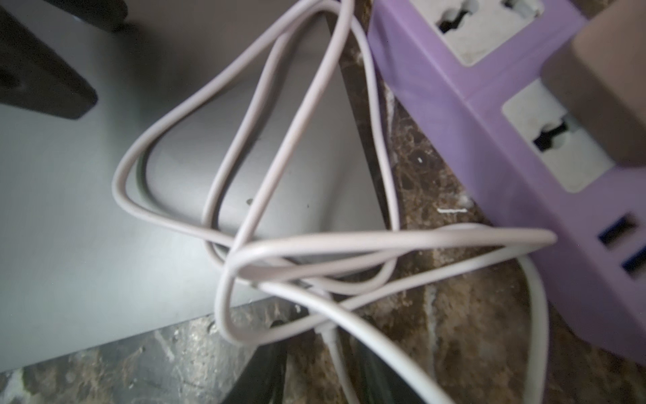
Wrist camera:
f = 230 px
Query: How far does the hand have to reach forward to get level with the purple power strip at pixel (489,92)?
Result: 0.020 metres
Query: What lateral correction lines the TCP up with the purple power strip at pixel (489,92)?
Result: 0.055 metres to the right
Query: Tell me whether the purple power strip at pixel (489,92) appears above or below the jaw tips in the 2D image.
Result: above
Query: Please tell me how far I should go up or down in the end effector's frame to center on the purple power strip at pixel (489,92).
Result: 0.084 metres up
